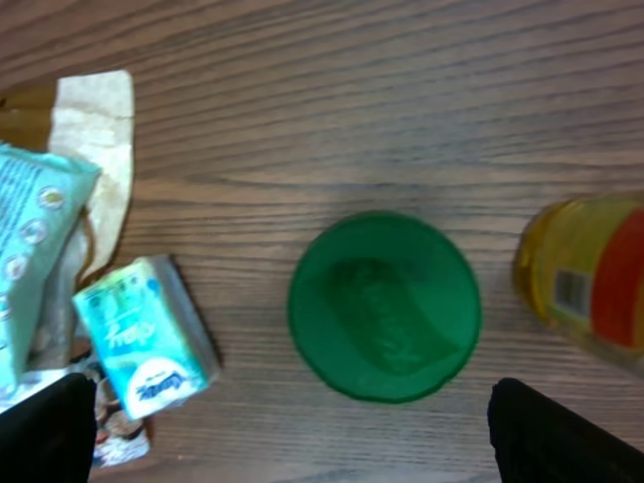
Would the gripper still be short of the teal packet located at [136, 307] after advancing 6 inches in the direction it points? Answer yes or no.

no

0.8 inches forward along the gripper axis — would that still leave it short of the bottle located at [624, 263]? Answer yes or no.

yes

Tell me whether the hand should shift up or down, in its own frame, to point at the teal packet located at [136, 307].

down

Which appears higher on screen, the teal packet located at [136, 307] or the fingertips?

the teal packet located at [136, 307]

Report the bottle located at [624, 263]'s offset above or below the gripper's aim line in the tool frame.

up: 0.4 inches

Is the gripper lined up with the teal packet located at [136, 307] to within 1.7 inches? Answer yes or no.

no

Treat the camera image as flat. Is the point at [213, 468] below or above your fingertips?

below

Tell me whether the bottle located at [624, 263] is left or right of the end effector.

right

